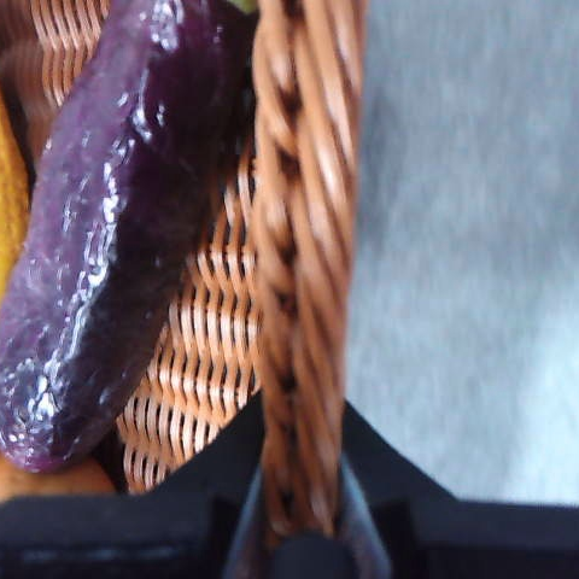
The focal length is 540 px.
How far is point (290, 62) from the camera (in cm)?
8.1
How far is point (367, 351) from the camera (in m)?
0.174
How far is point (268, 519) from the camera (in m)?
0.088
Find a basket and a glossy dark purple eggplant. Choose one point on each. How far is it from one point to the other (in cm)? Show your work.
Basket: pixel (272, 300), depth ~ 8.8 cm
Glossy dark purple eggplant: pixel (129, 157), depth ~ 13.0 cm
Offset across the image ~ 4.9 cm
Depth offset = 13.0 - 8.8 = 4.2 cm
Distance = sqrt(offset across the image**2 + depth offset**2) = sqrt(4.9**2 + 4.2**2) = 6.5 cm
